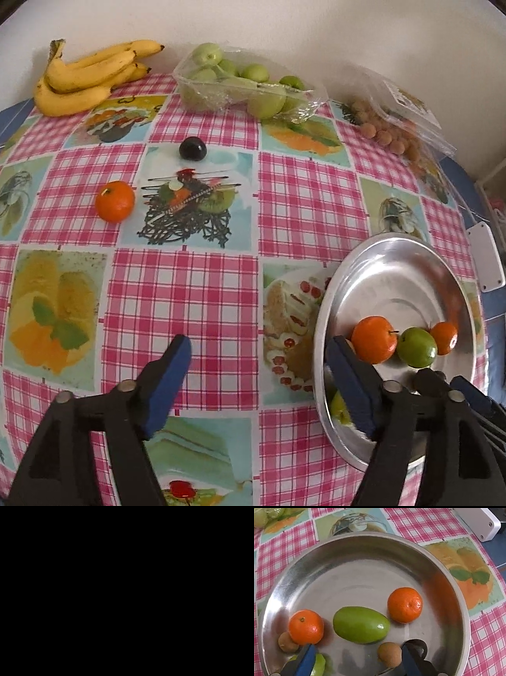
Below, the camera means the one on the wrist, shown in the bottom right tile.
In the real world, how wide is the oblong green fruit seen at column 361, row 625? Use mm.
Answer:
37 millimetres
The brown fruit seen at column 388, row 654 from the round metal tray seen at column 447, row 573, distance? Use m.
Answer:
0.105 metres
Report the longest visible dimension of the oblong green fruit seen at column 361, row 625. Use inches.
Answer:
2.2 inches
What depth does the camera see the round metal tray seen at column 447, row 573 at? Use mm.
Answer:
145 millimetres
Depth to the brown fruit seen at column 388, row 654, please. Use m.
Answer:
0.141 metres
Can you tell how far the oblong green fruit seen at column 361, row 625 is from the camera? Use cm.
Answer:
14.5 centimetres
